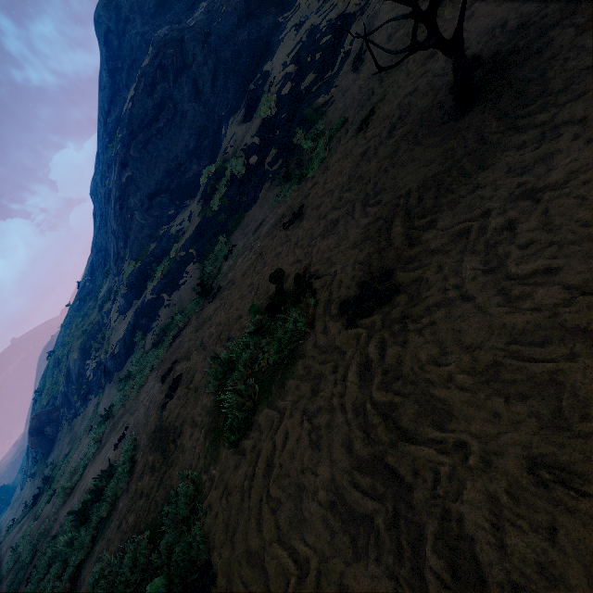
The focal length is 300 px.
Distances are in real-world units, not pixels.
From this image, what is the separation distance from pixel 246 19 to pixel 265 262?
52.2 feet

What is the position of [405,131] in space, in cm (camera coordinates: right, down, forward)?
(184, -280, 501)

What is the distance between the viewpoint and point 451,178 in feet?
10.8

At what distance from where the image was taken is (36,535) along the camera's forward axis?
36.4ft

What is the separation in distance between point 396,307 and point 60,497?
600 inches

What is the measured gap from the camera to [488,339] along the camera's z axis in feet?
6.49

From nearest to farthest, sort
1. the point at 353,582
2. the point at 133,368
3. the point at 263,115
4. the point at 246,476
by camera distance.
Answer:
the point at 353,582
the point at 246,476
the point at 263,115
the point at 133,368

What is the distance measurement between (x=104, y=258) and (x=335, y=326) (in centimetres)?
3667

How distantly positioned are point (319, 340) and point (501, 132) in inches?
116

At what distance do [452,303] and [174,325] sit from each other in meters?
12.8

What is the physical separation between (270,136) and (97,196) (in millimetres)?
34316

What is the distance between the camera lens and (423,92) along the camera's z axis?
17.5 feet

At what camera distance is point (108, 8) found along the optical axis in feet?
96.4

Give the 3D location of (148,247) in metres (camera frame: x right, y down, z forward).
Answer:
(-9.80, -3.22, 19.66)

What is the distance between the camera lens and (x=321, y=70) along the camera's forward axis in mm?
11133

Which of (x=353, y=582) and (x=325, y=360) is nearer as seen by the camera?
(x=353, y=582)

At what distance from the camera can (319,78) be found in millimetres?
11078

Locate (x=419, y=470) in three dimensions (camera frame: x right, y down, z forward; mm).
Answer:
(776, 1099, 1875)

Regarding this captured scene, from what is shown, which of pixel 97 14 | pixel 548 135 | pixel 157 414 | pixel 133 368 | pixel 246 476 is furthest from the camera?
pixel 97 14

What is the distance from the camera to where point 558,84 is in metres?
2.79

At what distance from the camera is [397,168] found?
14.7 feet

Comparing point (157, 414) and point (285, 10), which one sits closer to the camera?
point (157, 414)
